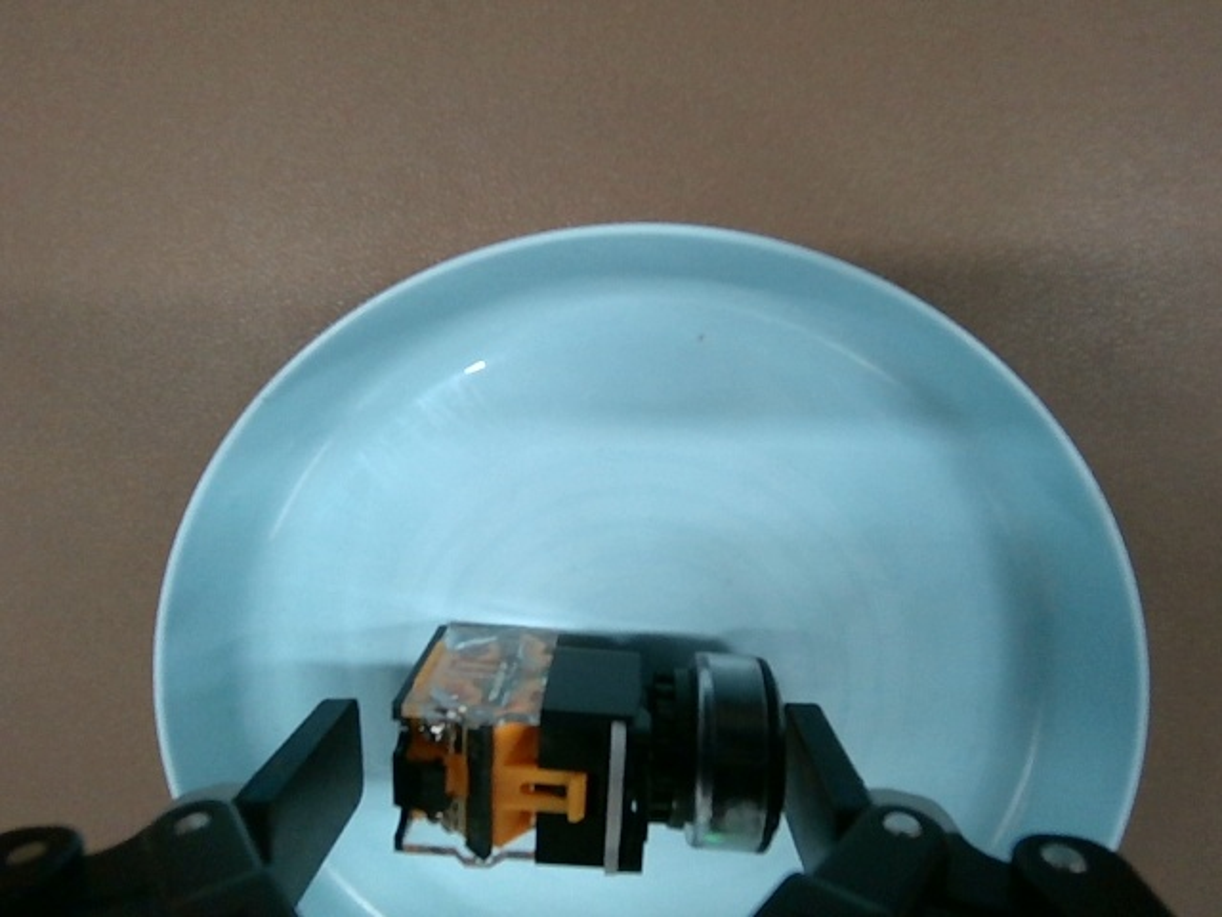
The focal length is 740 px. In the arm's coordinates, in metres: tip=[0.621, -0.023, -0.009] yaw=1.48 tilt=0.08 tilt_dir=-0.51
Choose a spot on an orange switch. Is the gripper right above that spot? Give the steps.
Orange switch: at (583, 755)
Spot straight below the gripper: (570, 746)
Offset right in the picture ~ 0.006 m
Offset up in the picture ~ 0.021 m
Picture right, in the arm's axes = (cos(yaw), sin(yaw)) = (cos(1.48), sin(1.48)) = (0.091, 0.996)
Picture up, in the arm's axes = (-sin(yaw), cos(yaw)) = (-0.996, 0.091)
Move = offset right * picture right + offset up * picture up = 0.006 * (0.091, 0.996) + 0.021 * (-0.996, 0.091) = (-0.020, 0.008) m
Target = tip + move = (0.621, -0.023) + (-0.020, 0.008) = (0.601, -0.015) m
Length of the move = sqrt((-0.020)**2 + 0.008**2) = 0.022 m
Lined up (within 0.02 m)? 0.022 >= 0.02, so no
